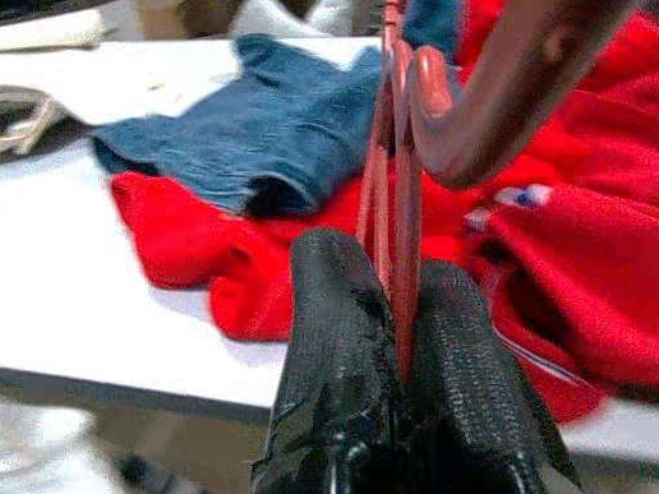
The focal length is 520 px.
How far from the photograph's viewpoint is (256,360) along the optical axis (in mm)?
251

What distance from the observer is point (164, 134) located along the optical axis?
17.89 inches

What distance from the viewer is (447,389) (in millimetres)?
61

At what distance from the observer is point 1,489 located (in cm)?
27.7

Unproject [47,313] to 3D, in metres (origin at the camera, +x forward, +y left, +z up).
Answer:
(0.292, 0.154, -0.036)

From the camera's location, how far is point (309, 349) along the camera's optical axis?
62 millimetres

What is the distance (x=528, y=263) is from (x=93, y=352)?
211 mm

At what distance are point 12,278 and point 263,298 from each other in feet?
0.575

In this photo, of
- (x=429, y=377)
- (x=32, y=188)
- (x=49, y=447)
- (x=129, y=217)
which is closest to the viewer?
(x=429, y=377)

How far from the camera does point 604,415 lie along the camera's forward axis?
207mm

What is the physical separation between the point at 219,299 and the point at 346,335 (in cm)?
21.7

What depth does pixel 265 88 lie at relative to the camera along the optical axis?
1.854 feet

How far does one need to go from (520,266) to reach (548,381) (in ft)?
0.159

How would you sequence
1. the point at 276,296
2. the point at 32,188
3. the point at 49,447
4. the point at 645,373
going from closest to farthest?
the point at 645,373 < the point at 276,296 < the point at 49,447 < the point at 32,188

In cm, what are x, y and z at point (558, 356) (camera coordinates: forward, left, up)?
(20.7, -9.3, -4.4)

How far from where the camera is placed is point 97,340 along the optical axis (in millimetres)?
271

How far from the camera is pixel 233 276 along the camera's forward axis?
269 mm

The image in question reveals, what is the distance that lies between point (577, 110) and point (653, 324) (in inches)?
5.92

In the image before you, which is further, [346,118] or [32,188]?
[32,188]

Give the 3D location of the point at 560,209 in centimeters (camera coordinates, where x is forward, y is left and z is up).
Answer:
(21.7, -9.8, 1.6)

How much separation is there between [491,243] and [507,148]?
18.6 cm

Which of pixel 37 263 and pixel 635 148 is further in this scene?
pixel 37 263
